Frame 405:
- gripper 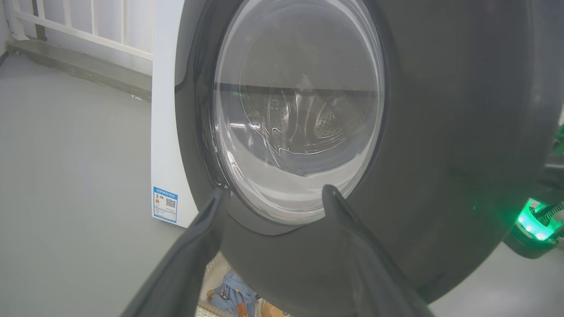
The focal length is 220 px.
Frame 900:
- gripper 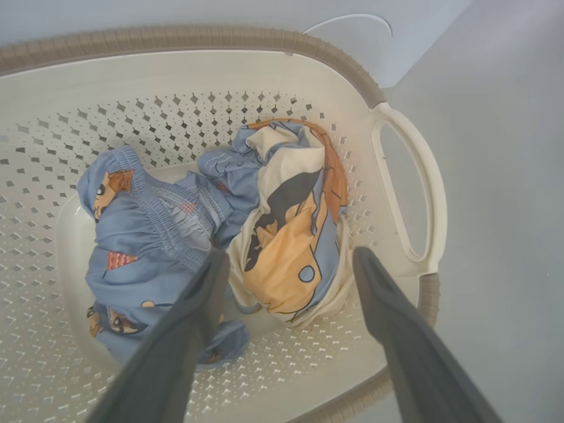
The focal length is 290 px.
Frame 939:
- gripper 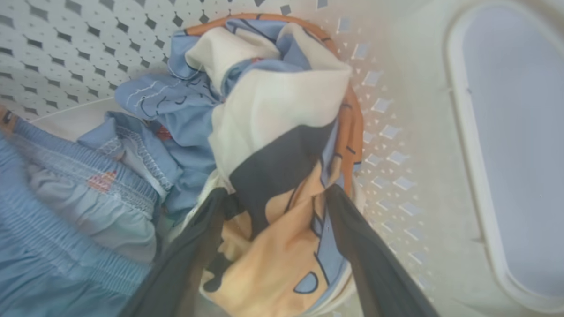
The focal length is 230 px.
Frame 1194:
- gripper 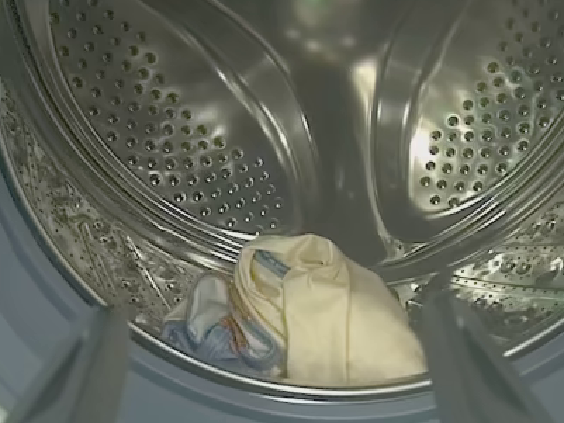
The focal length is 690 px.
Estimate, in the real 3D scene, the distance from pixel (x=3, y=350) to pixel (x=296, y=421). 133 mm.
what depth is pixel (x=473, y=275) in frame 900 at 300 mm.
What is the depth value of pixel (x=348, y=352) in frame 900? 192 mm.
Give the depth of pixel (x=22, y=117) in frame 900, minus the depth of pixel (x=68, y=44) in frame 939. 87 mm.
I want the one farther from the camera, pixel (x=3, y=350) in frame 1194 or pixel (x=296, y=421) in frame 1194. Pixel (x=296, y=421) in frame 1194.
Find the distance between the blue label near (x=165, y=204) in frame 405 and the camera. 563 mm.
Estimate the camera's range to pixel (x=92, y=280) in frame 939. 96 mm.
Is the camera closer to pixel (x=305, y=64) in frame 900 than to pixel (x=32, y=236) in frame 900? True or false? True.
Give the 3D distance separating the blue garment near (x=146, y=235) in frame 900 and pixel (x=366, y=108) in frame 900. 170 mm.
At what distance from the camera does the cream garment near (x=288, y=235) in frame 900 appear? 192 mm.
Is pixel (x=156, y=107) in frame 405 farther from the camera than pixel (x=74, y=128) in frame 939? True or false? True.
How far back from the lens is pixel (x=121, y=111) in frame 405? 1045 mm.
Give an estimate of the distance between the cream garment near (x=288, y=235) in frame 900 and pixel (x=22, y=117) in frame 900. 177 mm.
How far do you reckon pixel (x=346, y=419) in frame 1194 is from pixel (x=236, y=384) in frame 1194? 53 mm.
